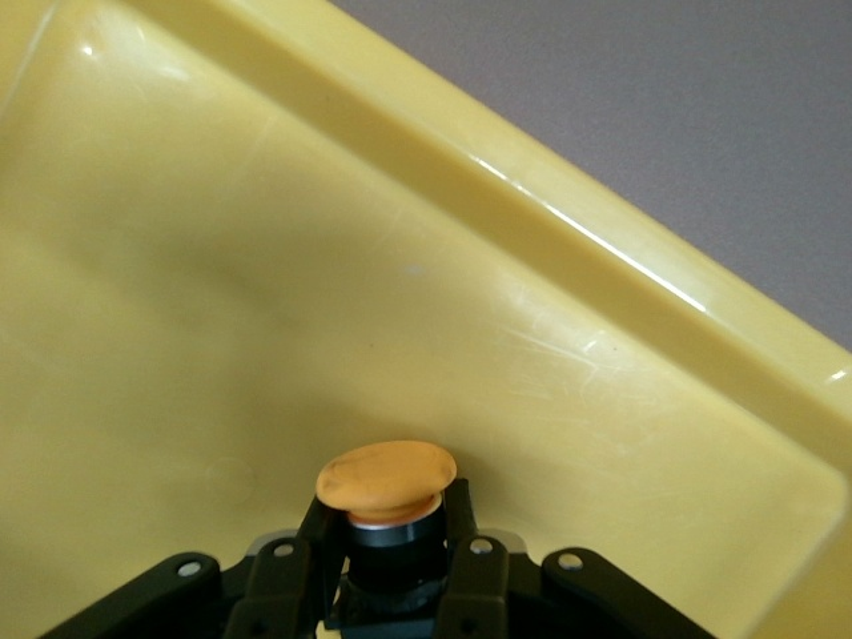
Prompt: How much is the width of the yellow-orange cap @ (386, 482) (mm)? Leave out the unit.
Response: 35

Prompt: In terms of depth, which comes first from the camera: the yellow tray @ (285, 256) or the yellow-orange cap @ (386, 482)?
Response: yellow-orange cap

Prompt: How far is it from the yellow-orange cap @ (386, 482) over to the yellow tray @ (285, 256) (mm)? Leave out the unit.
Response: 72

